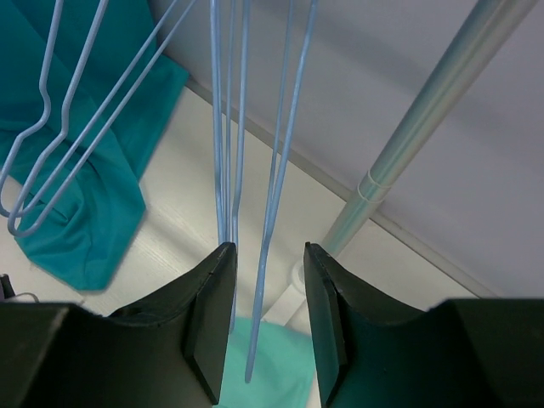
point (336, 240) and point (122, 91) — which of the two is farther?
point (122, 91)

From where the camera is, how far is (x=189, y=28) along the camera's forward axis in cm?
54.5

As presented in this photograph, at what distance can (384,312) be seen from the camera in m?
0.072

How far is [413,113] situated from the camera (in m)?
0.194

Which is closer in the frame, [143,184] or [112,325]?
[112,325]

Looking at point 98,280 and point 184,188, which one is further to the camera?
point 184,188

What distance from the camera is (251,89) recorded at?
0.562 meters

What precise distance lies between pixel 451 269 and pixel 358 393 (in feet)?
1.828

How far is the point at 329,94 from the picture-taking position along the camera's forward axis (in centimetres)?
47.2

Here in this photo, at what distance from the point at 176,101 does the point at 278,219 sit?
0.278 metres

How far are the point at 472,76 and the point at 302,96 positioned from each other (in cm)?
36.0

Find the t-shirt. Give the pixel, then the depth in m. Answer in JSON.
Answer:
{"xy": [272, 366], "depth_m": 0.408}

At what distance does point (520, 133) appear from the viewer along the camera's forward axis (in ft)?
1.138

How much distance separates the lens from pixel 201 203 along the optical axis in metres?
0.519

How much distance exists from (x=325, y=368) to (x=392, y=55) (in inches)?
14.77

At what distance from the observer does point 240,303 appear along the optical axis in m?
0.463

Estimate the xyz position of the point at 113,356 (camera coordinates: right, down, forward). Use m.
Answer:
(-0.021, 0.021, 0.046)

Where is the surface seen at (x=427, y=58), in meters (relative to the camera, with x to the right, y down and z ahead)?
(0.170, -0.155, 0.356)
